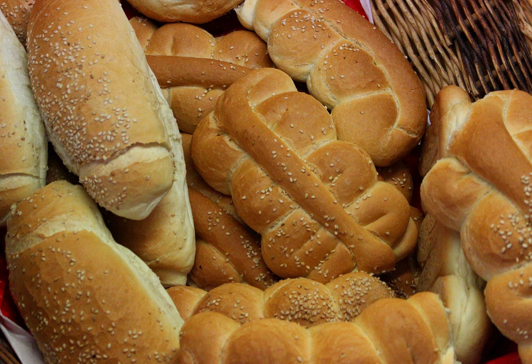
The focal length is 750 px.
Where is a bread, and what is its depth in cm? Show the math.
Position in the image: (287, 300)
Endpoints: (175, 303), (394, 295)
Size in pixels = √((394 - 175)² + (303 - 295)²) = 219 px
True size ≈ 13.7 cm
Distance from the camera = focal length · true size / size in pixels = 750 · 13.7 / 219 = 46.9 cm
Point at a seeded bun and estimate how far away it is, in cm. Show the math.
Position in the image: (85, 285)
Endpoints: (18, 203), (150, 361)
Size in pixels = √((150 - 18)² + (361 - 203)²) = 206 px
True size ≈ 12.3 cm
Distance from the camera = focal length · true size / size in pixels = 750 · 12.3 / 206 = 44.8 cm
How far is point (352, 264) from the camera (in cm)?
49.6
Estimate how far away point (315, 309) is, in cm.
45.6
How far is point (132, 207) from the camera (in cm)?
45.4
